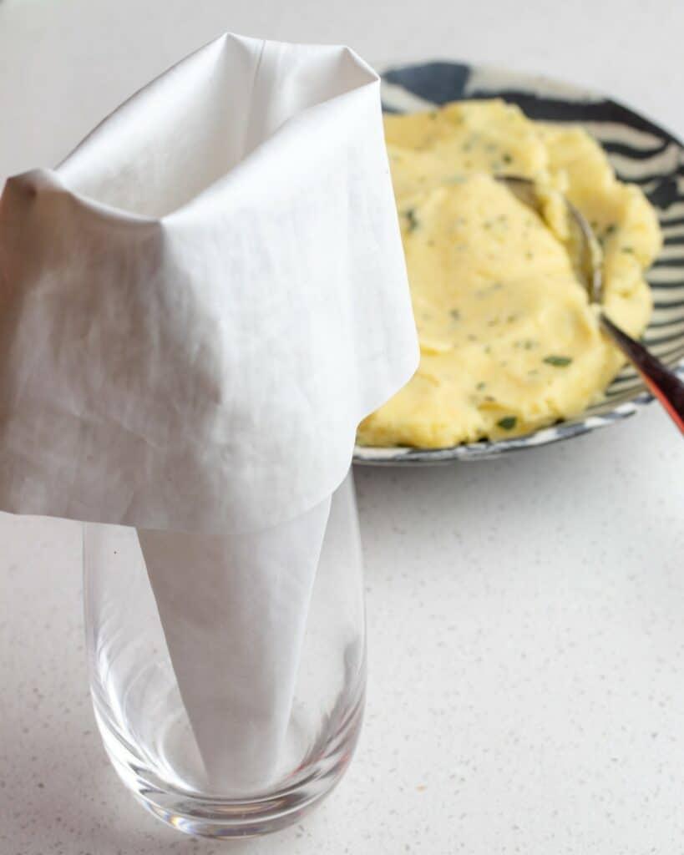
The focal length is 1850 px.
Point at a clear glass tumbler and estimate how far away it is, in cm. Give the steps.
Location: (164, 710)
Endpoints: (92, 675), (361, 705)
Size in pixels = √((361 − 92)² + (705 − 675)²) = 271 px
True size ≈ 7.9 cm
Distance from the camera = focal length × true size ÷ size in pixels = 1850 × 7.9 ÷ 271 = 53.9 cm
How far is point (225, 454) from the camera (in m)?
0.442
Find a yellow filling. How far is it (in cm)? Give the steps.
Location: (507, 275)
Endpoints: (492, 437), (519, 111)
Size in pixels = √((519 − 492)² + (437 − 111)²) = 327 px
True size ≈ 13.8 cm
Distance from the camera = focal length × true size ÷ size in pixels = 1850 × 13.8 ÷ 327 = 78.1 cm
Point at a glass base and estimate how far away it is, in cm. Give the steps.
Location: (239, 810)
Endpoints: (136, 796), (341, 776)
Size in pixels = √((341 − 136)² + (796 − 776)²) = 206 px
True size ≈ 6.1 cm
Distance from the camera = focal length × true size ÷ size in pixels = 1850 × 6.1 ÷ 206 = 54.8 cm
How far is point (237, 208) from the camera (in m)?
0.423
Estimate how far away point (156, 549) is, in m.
0.478
